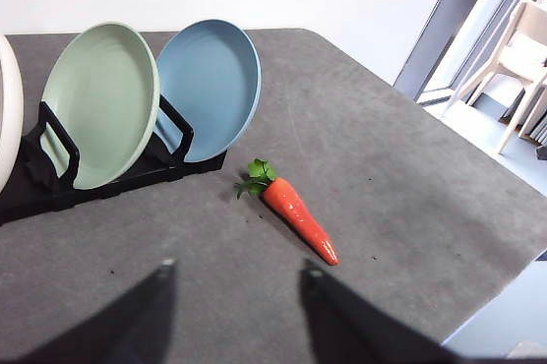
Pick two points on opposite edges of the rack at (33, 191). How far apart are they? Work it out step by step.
Physical span ≈ 12.7 cm
Edge pixels: (46, 104), (73, 206)
Span in pixels = √((73 - 46)² + (206 - 104)²) = 106 px
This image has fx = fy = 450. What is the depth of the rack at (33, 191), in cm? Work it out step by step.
Distance from the camera = focal length × physical span / span in pixels = 450 × 12.7 / 106 = 53.9 cm
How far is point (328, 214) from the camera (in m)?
0.658
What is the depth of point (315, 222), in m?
0.599
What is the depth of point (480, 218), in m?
0.768
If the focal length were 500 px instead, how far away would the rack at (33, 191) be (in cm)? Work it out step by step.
Distance from the camera = focal length × physical span / span in pixels = 500 × 12.7 / 106 = 59.9 cm
